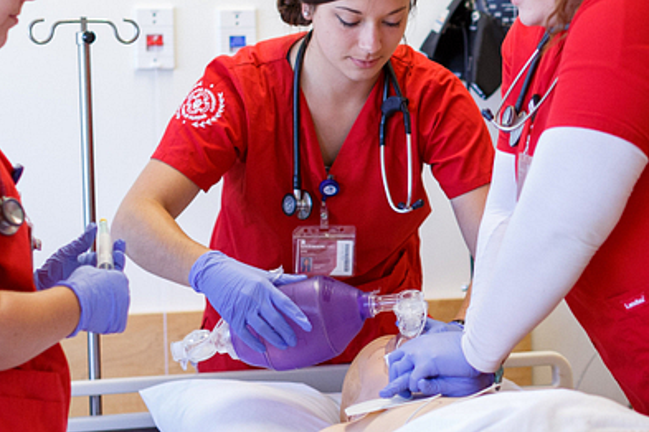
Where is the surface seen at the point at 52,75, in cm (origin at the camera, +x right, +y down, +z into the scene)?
(-70, -37, 267)

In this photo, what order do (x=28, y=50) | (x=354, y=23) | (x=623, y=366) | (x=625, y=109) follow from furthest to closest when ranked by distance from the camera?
(x=28, y=50), (x=354, y=23), (x=623, y=366), (x=625, y=109)

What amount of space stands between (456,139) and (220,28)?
96cm

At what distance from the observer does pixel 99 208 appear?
2.75 metres

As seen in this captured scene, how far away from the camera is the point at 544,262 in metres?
1.14

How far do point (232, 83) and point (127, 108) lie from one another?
2.94 ft

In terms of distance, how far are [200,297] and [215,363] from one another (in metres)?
0.70

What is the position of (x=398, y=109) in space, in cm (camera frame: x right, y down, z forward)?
(14, -20, 193)

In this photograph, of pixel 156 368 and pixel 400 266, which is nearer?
pixel 400 266

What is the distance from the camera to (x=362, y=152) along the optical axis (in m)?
1.94

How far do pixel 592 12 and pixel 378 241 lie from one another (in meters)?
0.90

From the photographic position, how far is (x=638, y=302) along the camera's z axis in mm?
1196

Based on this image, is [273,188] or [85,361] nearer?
[273,188]

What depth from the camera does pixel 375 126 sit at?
1.95m

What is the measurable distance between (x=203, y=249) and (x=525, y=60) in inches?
25.0

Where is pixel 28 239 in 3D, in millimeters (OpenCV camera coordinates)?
(-333, 27, 1169)

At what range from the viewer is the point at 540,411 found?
3.37 feet

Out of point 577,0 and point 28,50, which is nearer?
point 577,0

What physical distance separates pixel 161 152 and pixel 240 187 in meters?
0.18

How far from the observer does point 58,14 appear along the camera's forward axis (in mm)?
2659

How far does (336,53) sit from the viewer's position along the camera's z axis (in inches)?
71.9

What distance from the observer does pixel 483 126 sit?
1993 mm

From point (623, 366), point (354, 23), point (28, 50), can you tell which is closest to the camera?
point (623, 366)
